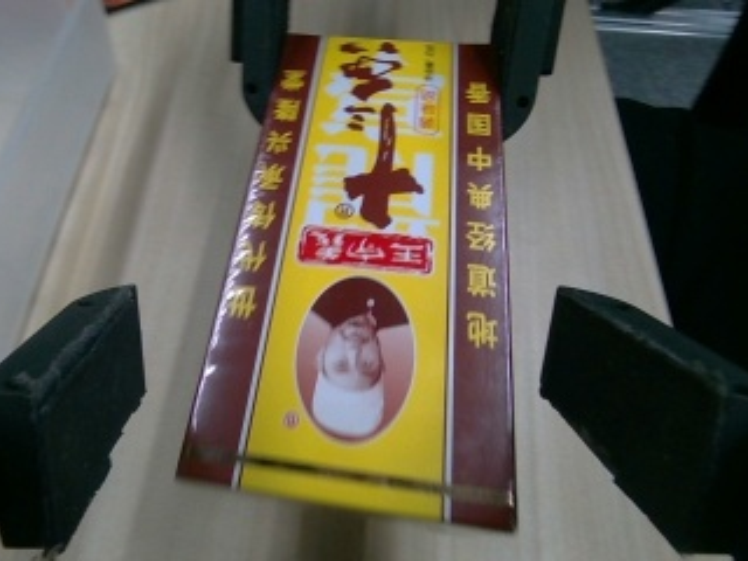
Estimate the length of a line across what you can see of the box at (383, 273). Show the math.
True size ≈ 5.9 cm
Edges: (231, 254), (507, 289)
Size in pixels = √((507 - 231)² + (289 - 254)²) = 278 px
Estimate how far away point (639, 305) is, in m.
0.183
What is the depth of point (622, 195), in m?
0.205
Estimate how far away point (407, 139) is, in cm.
12.5
